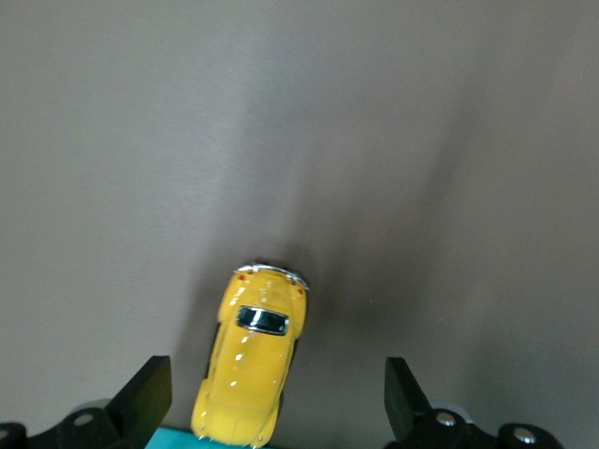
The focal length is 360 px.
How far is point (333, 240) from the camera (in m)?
0.206
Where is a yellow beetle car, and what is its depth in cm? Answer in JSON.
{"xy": [263, 306], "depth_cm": 17.0}
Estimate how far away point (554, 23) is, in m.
0.190
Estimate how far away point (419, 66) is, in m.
0.191
